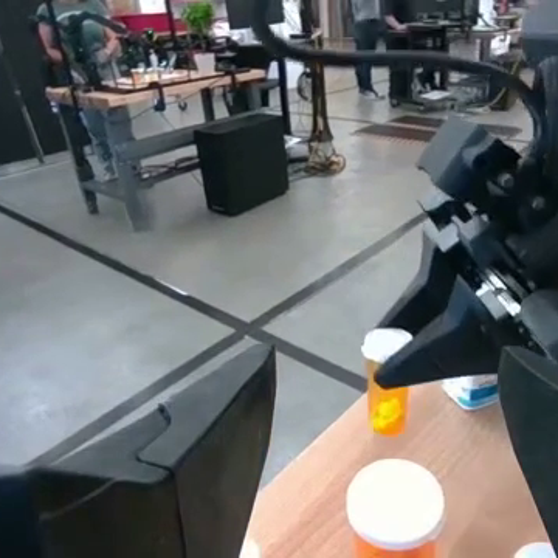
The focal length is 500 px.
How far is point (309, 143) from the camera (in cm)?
429.1
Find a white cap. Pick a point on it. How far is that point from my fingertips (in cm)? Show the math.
Where the fingertips would meet: pixel (398, 371), depth ≈ 11.0 cm
White cap: pixel (396, 496), depth ≈ 23.2 cm
Forward = object depth - fingertip depth = 23.2 - 11.0 = 12.2 cm
Right of the fingertips ≈ 1.0 cm
Down from the fingertips ≈ 8.0 cm
Total distance = √(forward² + right² + down²) = √(12.2² + 1.0² + 8.0²) = 14.6 cm
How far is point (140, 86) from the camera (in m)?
3.17
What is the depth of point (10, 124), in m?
4.08
